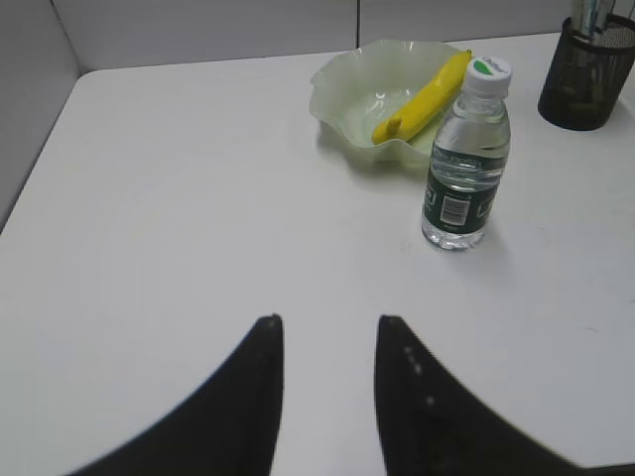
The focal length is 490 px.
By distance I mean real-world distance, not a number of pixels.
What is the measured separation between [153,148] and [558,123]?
1.533ft

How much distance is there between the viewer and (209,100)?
633 millimetres

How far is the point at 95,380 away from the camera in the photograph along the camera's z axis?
1.235ft

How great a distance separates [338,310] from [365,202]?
0.130 m

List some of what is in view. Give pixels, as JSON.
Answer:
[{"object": "water bottle", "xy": [465, 160]}]

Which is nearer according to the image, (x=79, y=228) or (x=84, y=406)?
(x=84, y=406)

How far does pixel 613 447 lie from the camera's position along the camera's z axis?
32.6cm

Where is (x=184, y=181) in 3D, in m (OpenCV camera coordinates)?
(-0.144, -0.040, 0.527)

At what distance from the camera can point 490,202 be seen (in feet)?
1.340

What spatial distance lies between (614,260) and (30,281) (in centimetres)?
52.0

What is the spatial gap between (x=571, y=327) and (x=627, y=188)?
0.188 m

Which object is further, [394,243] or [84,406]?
[394,243]

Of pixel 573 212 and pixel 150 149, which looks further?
pixel 150 149

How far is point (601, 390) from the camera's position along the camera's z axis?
353mm

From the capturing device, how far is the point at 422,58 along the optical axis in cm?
59.7

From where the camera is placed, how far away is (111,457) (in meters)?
0.064

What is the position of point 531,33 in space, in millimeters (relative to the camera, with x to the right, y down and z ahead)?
(306, -266, 706)

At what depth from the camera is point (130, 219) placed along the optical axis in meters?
0.492
